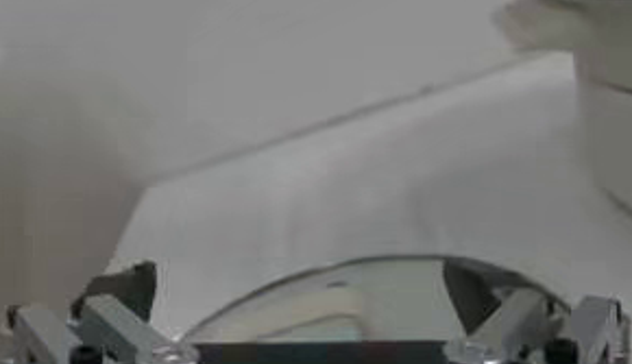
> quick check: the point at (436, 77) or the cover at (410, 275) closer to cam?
The cover at (410, 275), it seems.
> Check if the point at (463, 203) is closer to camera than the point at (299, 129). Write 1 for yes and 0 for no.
1
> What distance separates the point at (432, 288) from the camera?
It's 44.4 cm away.
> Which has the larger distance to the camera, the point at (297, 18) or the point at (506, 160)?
The point at (297, 18) is the more distant one.
